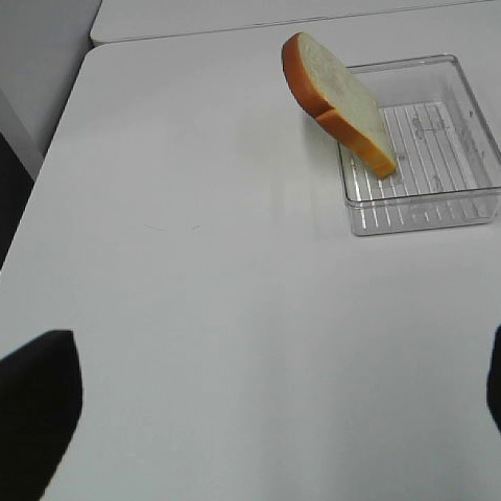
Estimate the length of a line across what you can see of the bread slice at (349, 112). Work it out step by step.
Actual size ≈ 14.8 cm
Opposite edges: (283, 46), (396, 159)
Size in the image = √((396 − 283)² + (159 − 46)²) = 160 px
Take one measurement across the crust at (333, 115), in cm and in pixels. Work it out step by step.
Actual size ≈ 14.4 cm
Opposite edges: (283, 46), (379, 177)
Size in the image = √((379 − 283)² + (177 − 46)²) = 162 px
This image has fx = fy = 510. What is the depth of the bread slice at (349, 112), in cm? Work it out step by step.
Depth = focal length × actual size ÷ size in the image = 510 × 14.8 ÷ 160 = 47.2 cm
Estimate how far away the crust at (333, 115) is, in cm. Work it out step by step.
Depth = focal length × actual size ÷ size in the image = 510 × 14.4 ÷ 162 = 45.3 cm
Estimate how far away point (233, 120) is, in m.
0.567
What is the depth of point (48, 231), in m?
0.488
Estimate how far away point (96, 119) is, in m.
0.591
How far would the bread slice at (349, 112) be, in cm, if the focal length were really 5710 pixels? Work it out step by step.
Depth = focal length × actual size ÷ size in the image = 5710 × 14.8 ÷ 160 = 528.2 cm
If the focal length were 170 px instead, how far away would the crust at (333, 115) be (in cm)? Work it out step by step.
Depth = focal length × actual size ÷ size in the image = 170 × 14.4 ÷ 162 = 15.1 cm
